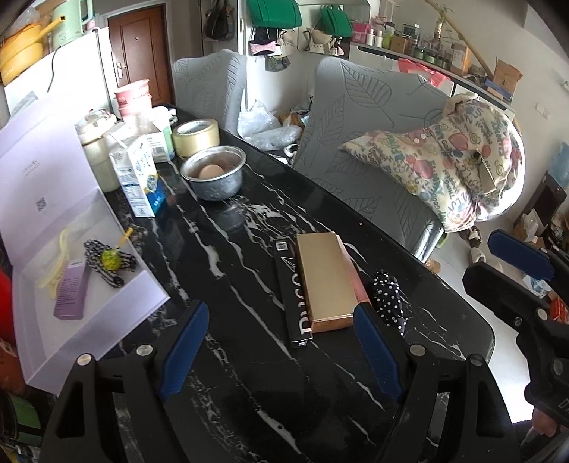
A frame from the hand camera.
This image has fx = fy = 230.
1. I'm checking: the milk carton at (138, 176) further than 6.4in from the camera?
Yes
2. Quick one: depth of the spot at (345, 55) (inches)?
73.5in
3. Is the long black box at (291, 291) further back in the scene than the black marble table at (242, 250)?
No
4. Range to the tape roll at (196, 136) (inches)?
16.1in
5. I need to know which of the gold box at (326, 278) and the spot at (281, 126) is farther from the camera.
The spot at (281, 126)
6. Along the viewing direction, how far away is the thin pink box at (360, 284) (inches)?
9.3in
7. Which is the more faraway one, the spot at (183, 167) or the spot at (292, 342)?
The spot at (183, 167)
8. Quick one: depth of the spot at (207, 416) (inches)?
5.8in
